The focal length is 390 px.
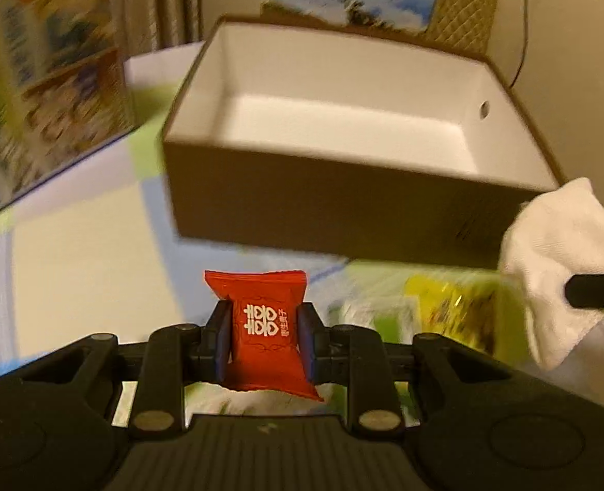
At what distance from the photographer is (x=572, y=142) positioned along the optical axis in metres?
0.748

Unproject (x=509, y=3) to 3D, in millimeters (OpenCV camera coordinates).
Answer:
(544, -588, 728)

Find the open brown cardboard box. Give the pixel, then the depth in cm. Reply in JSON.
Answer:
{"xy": [329, 199], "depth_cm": 28.8}

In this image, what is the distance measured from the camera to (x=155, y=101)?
46.0cm

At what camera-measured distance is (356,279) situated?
13.66 inches

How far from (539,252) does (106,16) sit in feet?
1.332

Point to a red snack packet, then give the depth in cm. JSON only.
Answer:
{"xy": [265, 328], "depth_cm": 14.4}

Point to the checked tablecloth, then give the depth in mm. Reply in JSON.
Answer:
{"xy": [70, 261], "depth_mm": 309}

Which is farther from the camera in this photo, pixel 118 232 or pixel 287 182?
pixel 118 232

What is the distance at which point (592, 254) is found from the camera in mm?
176

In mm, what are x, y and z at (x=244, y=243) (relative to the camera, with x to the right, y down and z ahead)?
(-51, -2, 341)

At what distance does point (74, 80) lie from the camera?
0.307 metres

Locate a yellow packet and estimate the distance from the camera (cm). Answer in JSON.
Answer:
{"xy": [458, 302], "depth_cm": 32.2}

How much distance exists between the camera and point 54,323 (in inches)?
10.77

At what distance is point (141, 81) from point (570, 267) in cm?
55.0

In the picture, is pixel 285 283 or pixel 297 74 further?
pixel 297 74

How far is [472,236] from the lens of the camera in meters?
0.319

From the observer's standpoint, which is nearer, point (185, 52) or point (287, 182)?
point (287, 182)

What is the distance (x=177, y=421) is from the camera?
62 mm

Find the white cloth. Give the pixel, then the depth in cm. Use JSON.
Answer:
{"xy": [561, 261], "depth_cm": 18.9}

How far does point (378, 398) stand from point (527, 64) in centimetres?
101.4

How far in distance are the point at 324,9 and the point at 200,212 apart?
417mm
